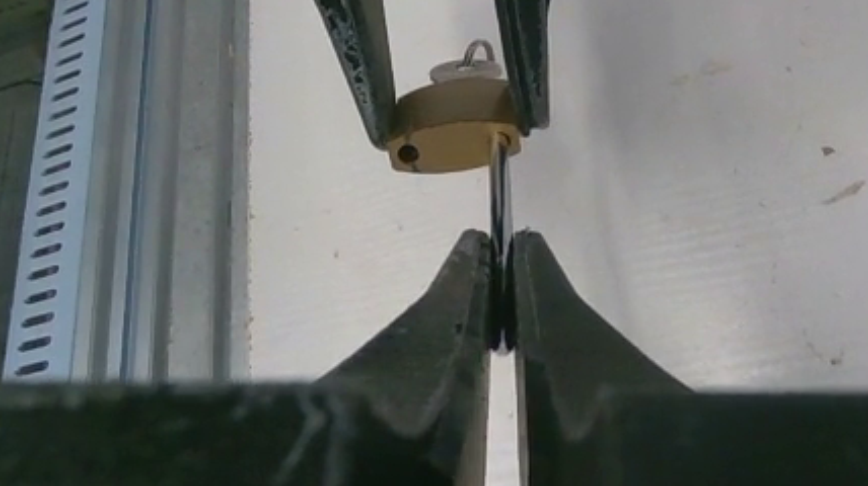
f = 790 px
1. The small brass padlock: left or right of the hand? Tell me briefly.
I'd say left.
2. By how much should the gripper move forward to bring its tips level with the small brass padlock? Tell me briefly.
Close to 3.6 cm.
